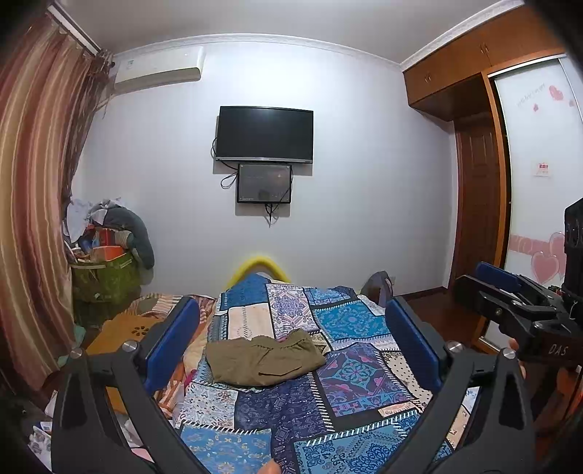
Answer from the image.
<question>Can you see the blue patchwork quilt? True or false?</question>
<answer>True.</answer>
